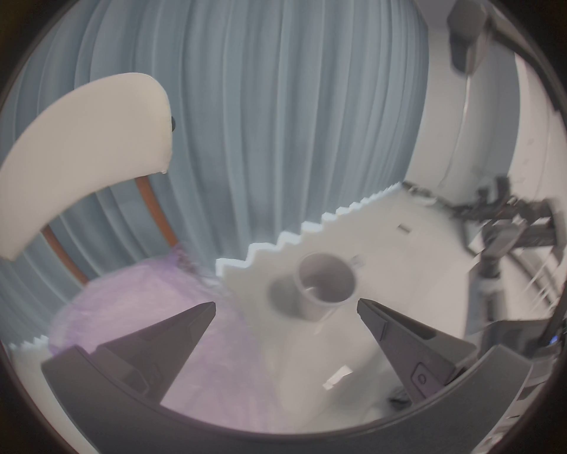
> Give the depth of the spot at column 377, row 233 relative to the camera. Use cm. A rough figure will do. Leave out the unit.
105
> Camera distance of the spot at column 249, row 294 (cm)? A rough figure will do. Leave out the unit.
67
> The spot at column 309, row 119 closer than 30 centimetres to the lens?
No.
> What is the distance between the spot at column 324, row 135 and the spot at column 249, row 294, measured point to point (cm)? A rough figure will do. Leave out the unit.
87
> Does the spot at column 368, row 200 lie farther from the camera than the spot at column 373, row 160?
Yes.
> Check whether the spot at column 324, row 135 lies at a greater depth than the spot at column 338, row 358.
Yes.
